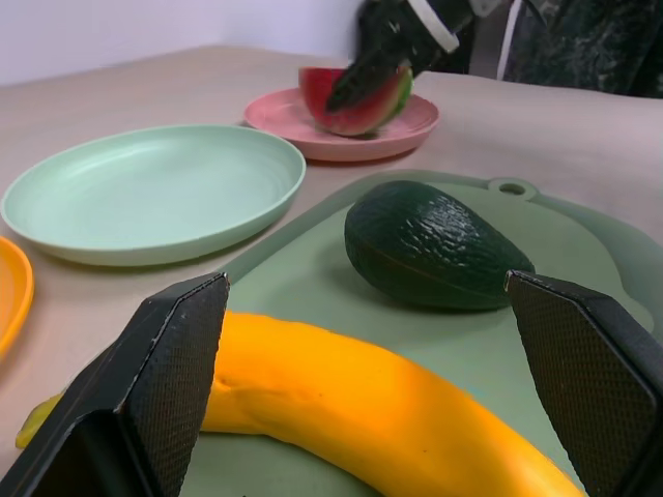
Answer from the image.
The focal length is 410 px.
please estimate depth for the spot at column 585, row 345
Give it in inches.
2.8 inches
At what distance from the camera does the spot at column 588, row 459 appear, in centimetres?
7.0 centimetres
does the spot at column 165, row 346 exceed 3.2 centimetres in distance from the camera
Yep
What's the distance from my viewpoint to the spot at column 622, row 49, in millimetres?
948 millimetres
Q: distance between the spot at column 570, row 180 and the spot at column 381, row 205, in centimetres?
21.9 centimetres
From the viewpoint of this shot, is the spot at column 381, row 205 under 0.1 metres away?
Nope
